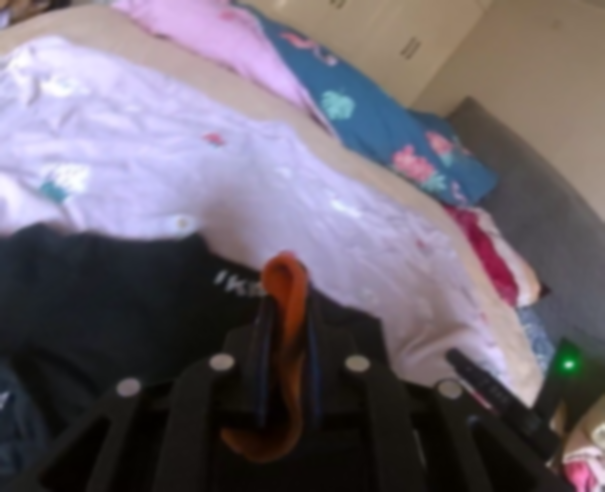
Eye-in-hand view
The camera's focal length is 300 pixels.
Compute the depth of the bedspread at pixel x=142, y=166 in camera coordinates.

0.346 m

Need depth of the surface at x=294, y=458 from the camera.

0.217 m

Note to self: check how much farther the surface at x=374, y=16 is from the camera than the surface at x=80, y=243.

1.738 m

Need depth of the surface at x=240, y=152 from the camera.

0.508 m

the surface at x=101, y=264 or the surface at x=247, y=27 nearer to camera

the surface at x=101, y=264

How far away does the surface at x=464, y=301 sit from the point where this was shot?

0.644 m

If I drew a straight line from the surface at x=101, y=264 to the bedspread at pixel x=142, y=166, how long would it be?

0.172 m

